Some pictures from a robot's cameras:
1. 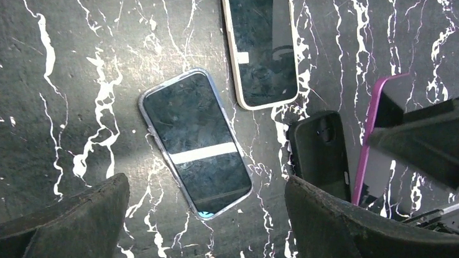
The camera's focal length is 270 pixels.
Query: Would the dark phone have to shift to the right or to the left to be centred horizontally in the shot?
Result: left
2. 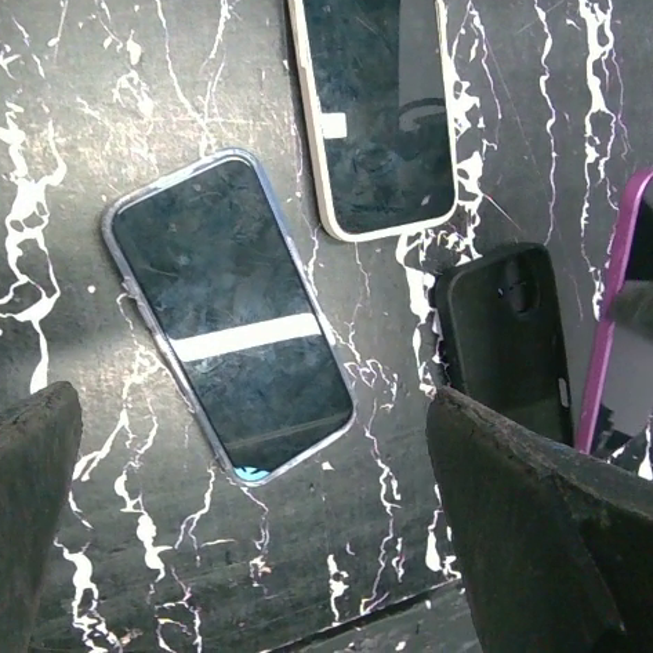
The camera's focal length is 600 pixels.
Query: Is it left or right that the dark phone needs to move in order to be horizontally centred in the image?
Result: left
